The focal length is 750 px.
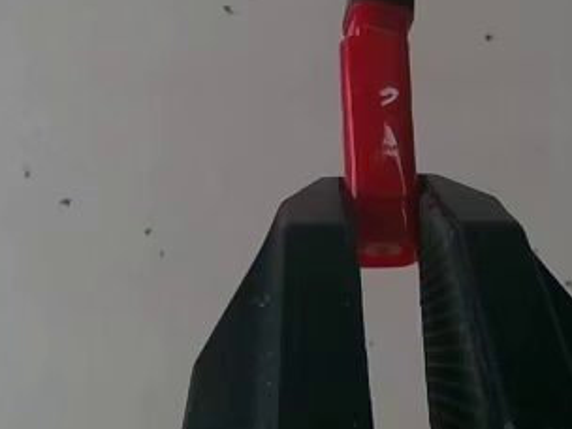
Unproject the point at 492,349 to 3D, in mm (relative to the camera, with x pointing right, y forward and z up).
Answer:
(18, 66, -12)

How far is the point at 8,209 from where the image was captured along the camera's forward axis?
0.211 metres

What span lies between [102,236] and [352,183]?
0.112m

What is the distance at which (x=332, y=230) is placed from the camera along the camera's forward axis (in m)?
0.078

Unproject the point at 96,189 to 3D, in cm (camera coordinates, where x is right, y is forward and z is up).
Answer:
(-5.2, 20.6, 0.7)

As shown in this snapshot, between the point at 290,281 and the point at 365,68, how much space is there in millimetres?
42

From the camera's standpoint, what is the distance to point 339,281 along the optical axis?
7.3cm

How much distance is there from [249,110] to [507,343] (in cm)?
15.0

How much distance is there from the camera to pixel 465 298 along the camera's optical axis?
0.234 ft

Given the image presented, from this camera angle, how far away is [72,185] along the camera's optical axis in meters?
0.210

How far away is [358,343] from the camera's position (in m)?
0.067

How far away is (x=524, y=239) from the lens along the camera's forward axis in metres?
0.076

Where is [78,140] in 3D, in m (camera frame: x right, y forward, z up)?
(-0.061, 0.220, 0.022)

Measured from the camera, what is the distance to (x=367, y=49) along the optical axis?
10.4 cm

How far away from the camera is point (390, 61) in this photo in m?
0.103
